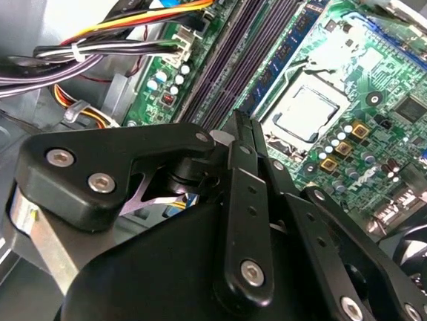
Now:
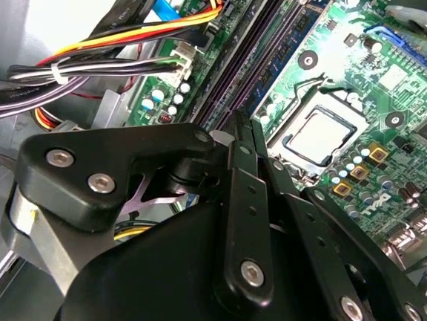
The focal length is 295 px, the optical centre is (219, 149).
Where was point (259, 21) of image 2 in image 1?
[249, 9]
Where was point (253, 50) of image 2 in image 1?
[245, 35]
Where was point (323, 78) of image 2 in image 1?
[307, 61]
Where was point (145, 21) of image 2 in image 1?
[150, 7]
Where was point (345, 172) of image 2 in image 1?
[330, 148]
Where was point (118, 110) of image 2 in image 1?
[125, 93]
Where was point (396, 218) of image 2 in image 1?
[381, 193]
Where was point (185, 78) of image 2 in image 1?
[185, 60]
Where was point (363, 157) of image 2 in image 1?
[347, 134]
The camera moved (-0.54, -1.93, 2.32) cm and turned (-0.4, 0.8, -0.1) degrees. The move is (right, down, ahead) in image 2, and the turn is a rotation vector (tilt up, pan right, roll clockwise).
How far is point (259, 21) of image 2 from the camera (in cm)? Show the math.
In image 1: (249, 9)
Lens distortion: small
With the camera's turn undone = (249, 9) rotated by (0.4, -0.8, 0.1) degrees = (245, 7)
Disparity in x = 245 - 259 = -14 px
Pixels from centre = 245 - 219 = 26 px
Depth = (focal length * move right - pixels from centre * move ahead) / disparity = (295 * (-0.54) - 26 * 2.32) / (-14) = (-159.3 - 60.32) / (-14) = -219.62 / (-14) = 15.7 cm
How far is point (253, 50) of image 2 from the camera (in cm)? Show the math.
In image 1: (245, 35)
Lens distortion: small
With the camera's turn undone = (245, 35) rotated by (0.4, -0.8, 0.1) degrees = (241, 33)
Disparity in y = 33 - 50 = -17 px
Pixels from centre = 33 - 149 = -116 px
Depth = (focal length * move down - pixels from centre * move ahead) / disparity = (295 * (-1.93) - (-116) * 2.32) / (-17) = (-569.35 - (-269.12)) / (-17) = -300.23 / (-17) = 17.7 cm
